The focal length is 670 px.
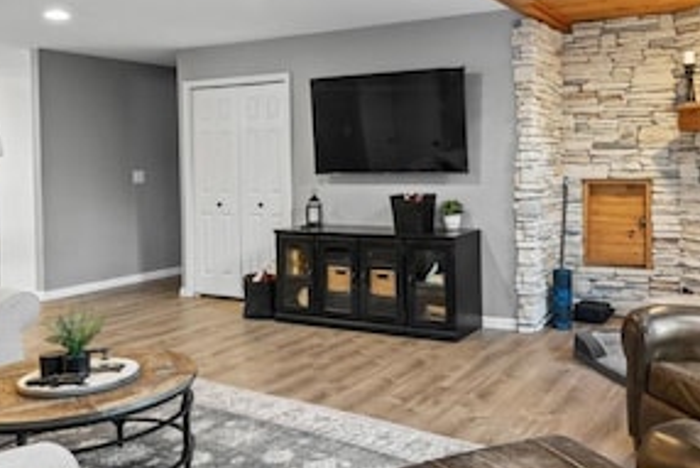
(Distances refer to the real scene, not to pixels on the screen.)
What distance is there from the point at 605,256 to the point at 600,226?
0.23 m

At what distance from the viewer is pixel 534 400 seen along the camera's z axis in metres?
3.41

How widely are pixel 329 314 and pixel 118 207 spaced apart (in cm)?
298

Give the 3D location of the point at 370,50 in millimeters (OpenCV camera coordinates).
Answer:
(181, -1460, 5185)

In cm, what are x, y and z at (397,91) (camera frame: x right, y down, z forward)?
(38, -109, 498)

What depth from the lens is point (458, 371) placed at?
3.94 metres

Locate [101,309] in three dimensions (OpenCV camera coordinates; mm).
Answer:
(-2022, 593, 5977)

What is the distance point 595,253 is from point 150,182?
4.62 m

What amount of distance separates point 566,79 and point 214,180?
127 inches

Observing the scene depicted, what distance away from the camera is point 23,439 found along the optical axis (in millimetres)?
2572

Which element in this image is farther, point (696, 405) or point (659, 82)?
point (659, 82)

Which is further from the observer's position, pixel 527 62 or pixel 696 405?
pixel 527 62

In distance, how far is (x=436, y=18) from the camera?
4836 mm

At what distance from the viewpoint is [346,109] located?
5258 mm

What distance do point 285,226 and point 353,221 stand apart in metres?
0.68

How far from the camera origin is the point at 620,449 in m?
2.79

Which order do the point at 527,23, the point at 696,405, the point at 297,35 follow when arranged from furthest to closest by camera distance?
1. the point at 297,35
2. the point at 527,23
3. the point at 696,405

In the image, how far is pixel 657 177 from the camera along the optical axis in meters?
4.72

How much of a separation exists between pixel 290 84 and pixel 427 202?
68.3 inches

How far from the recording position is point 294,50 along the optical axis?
5.62m

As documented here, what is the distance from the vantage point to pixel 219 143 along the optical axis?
6.20 metres

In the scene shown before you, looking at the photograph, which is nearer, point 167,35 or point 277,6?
point 277,6

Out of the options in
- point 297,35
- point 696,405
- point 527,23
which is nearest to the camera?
point 696,405
